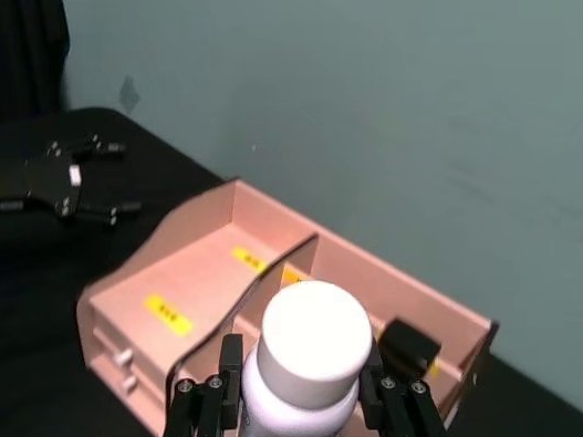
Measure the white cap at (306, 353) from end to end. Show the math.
True size ~ 3.8 cm
Endpoints: (283, 400), (339, 288)
Size in the image = sqrt((339 - 283)**2 + (400 - 288)**2) = 125 px
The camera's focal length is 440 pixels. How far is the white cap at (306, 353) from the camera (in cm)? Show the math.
Distance from the camera = focal length * true size / size in the image = 440 * 3.8 / 125 = 13.4 cm
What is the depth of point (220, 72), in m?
0.65
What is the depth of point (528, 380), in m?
0.46
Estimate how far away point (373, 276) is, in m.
0.38
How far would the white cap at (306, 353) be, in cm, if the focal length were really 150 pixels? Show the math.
Distance from the camera = focal length * true size / size in the image = 150 * 3.8 / 125 = 4.6 cm
